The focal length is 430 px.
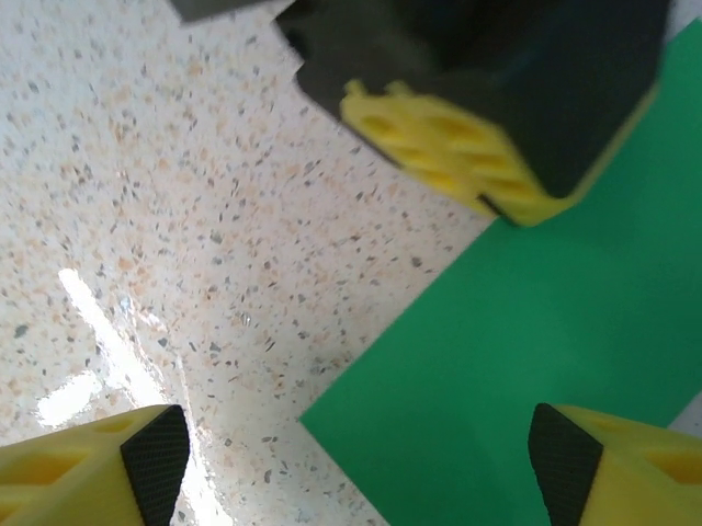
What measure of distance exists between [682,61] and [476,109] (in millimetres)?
143

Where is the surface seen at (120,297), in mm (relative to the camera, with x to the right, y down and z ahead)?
(-80, 10, 148)

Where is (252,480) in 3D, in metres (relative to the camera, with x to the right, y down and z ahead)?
(-0.033, 0.070, 0.140)

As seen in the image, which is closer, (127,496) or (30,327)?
(127,496)

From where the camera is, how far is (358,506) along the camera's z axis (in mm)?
139

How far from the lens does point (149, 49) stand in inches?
6.33

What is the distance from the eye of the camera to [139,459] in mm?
75

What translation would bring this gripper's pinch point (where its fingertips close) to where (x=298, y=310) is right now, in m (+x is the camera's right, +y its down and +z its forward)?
(-0.020, -0.020, 0.055)

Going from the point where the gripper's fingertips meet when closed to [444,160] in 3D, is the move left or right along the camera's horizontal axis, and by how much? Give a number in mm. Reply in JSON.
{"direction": "right", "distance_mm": 19}

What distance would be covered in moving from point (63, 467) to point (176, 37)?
0.152 meters

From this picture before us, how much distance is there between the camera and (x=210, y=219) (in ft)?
0.498

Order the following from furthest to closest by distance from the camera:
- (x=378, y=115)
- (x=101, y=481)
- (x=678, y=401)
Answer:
(x=678, y=401) → (x=378, y=115) → (x=101, y=481)

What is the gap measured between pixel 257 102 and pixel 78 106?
0.066m

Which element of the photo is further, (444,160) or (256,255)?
(256,255)

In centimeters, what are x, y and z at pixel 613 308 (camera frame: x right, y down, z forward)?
(8.5, 1.3, 13.9)

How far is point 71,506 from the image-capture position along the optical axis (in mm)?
58

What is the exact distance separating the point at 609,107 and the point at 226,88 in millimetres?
130

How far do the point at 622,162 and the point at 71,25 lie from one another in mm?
208

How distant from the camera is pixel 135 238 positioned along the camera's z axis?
0.494 ft

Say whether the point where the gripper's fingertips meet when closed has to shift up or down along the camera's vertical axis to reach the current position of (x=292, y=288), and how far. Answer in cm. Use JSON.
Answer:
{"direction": "up", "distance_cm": 2.7}

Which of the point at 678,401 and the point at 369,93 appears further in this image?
the point at 678,401

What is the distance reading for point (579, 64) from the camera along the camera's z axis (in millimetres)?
65

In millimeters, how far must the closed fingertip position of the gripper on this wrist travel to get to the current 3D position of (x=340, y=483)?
60

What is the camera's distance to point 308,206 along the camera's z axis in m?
0.153

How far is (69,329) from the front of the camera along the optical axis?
0.478 ft

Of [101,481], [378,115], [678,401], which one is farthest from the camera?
[678,401]

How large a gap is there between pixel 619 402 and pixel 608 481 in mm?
85
